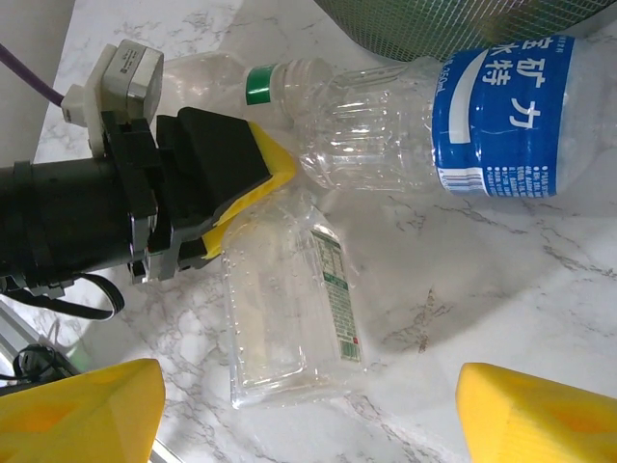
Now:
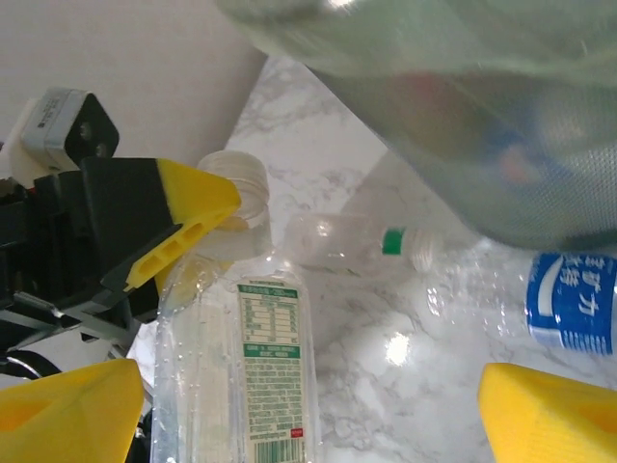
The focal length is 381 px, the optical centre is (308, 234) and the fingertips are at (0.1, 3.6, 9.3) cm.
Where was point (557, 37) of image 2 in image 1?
out of view
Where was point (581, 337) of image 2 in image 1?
[513, 172]
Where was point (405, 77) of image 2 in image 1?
out of view
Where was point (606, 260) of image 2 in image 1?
[554, 37]
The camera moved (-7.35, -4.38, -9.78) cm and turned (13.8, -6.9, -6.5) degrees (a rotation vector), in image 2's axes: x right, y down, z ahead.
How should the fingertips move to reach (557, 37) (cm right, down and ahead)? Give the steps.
Same point in image 1: out of view, so can't triangulate
Depth ≈ 10.9 cm
Right of the camera = (x − centre x) × depth ÷ focal length = (557 − 308) × 10.9 ÷ 381 = 7.1 cm
Down from the camera = (y − centre y) × depth ÷ focal length = (37 − 234) × 10.9 ÷ 381 = -5.6 cm
Offset = (right, down, depth) − fingertips = (7.1, -5.6, 10.9) − (0.1, 3.6, 9.3) = (7.0, -9.2, 1.6) cm
Between the fingers? no
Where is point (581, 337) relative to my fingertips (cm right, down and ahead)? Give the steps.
Same point in image 1: (513, 172)
Lens distortion: small
Corrected for the turn = (513, 172) rotated by (-13.8, 6.9, 6.5) degrees = (577, 291)
Shift in y = 291 − 337 = -46 px
Pixels from centre = 291 − 234 = 57 px
Depth = (focal length × move down − pixels from centre × move ahead) ÷ shift = (381 × (-4.38) − 57 × (-9.78)) ÷ (-46) = (-1668.78 − (-557.46)) ÷ (-46) = -1111.32 ÷ (-46) = 24.2 cm
Right of the camera ≈ 17.6 cm
Down from the camera ≈ 6.6 cm
Offset = (right, down, depth) − fingertips = (17.6, 6.6, 24.2) − (0.1, 3.6, 9.3) = (17.5, 3.0, 14.9) cm
Between the fingers? no
